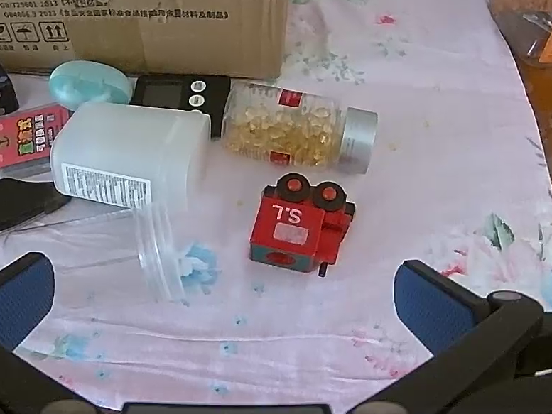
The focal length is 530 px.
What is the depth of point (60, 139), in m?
0.298
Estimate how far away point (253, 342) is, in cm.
26.8
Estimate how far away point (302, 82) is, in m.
0.388
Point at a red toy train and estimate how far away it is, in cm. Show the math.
Location: (300, 220)
Opposite edges: (257, 213), (345, 234)
Span in the image = √((345 − 257)² + (234 − 213)²) = 90 px
True span ≈ 5.1 cm
Distance = focal length × true span ÷ span in the image = 530 × 5.1 ÷ 90 = 30.0 cm
